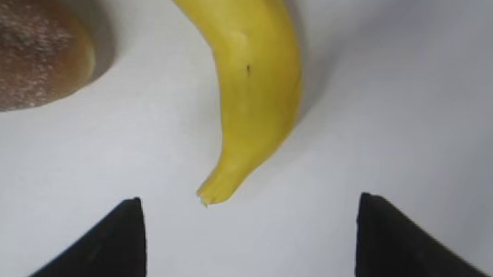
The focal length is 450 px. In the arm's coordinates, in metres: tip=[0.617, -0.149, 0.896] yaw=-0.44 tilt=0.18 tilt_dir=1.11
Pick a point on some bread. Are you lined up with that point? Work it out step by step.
Bread: pixel (26, 49)
Where the gripper would land: (246, 153)
Error right in the picture ≈ -0.080 m
Error up in the picture ≈ 0.044 m
Picture right, in the arm's axes = (cos(yaw), sin(yaw)) = (cos(-0.44), sin(-0.44)) = (0.905, -0.426)
Picture up, in the arm's axes = (-sin(yaw), cos(yaw)) = (0.426, 0.905)
Move = error right · picture right + error up · picture up = -0.080 · (0.905, -0.426) + 0.044 · (0.426, 0.905) = (-0.054, 0.074) m
New position = tip + move = (0.617, -0.149) + (-0.054, 0.074) = (0.563, -0.075) m
Distance to move = √((-0.054)² + 0.074²) = 0.092 m
Lined up (within 0.02 m)? 0.092 ≥ 0.02, so no
